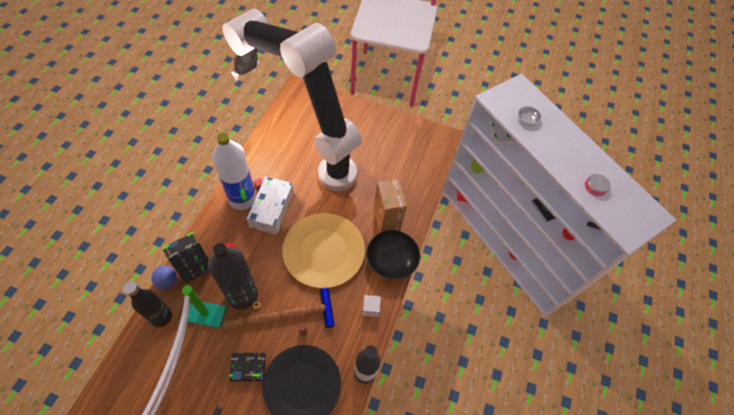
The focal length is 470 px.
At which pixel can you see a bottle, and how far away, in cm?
(234,173), 131.9 cm

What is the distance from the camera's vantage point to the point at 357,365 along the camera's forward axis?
1.140 m

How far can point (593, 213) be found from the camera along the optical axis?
5.741ft

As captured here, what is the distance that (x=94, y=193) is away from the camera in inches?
99.39

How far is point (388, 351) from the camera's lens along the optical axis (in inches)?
86.62

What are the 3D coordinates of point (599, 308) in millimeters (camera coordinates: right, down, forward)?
(1166, 506, 2370)

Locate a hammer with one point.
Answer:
(288,314)

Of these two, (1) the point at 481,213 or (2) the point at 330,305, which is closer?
(2) the point at 330,305

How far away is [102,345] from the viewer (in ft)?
7.012

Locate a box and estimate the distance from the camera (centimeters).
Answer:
[270,205], 144.1 centimeters

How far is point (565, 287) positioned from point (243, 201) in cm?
145.0

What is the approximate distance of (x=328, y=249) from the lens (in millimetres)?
1437

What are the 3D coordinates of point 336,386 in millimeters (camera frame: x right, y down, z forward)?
(-80, 467, 1234)

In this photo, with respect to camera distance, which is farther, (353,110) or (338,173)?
(353,110)

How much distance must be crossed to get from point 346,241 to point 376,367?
43.3 centimetres

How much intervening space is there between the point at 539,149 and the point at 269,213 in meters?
1.115

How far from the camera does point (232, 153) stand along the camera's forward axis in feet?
4.189

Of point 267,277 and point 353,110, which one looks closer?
point 267,277

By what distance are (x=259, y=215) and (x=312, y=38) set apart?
0.542 m

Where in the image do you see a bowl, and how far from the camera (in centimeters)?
(393,254), 144.2 centimeters

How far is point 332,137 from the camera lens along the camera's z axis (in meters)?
1.364
